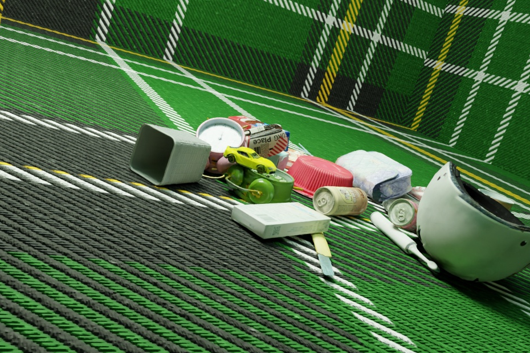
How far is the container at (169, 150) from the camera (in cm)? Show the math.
Opposite edges: (133, 148), (204, 169)
True size ≈ 13.5 cm
Apparent size = √((204 − 133)² + (169 − 148)²) = 74 px
Focal length ≈ 520 px
Distance = focal length × true size / apparent size = 520 × 13.5 / 74 = 94.9 cm
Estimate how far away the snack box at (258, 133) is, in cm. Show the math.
Opposite edges: (228, 117), (289, 134)
True size ≈ 17.3 cm
Apparent size = √((289 − 228)² + (134 − 117)²) = 63 px
Distance = focal length × true size / apparent size = 520 × 17.3 / 63 = 142.8 cm
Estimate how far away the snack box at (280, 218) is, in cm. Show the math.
Opposite edges: (236, 222), (330, 218)
True size ≈ 15.7 cm
Apparent size = √((330 − 236)² + (222 − 218)²) = 94 px
Distance = focal length × true size / apparent size = 520 × 15.7 / 94 = 86.9 cm
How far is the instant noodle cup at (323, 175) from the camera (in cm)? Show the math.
Opposite edges: (289, 173), (352, 174)
True size ≈ 14.6 cm
Apparent size = √((352 − 289)² + (174 − 173)²) = 63 px
Distance = focal length × true size / apparent size = 520 × 14.6 / 63 = 120.5 cm
